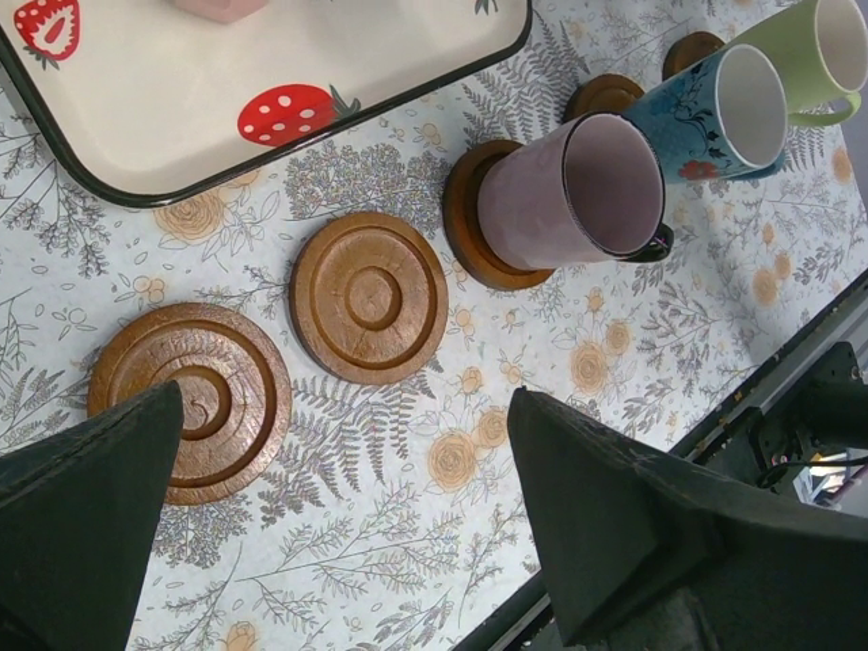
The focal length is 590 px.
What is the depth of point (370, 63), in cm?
38.4
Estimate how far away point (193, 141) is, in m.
0.33
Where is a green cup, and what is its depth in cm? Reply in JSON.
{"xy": [813, 40], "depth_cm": 43.1}
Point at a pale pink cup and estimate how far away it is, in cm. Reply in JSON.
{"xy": [540, 216], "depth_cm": 35.3}
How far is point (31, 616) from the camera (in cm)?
7.8
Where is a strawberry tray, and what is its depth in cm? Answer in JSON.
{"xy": [172, 98], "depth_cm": 32.6}
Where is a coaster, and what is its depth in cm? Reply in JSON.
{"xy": [193, 345], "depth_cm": 32.0}
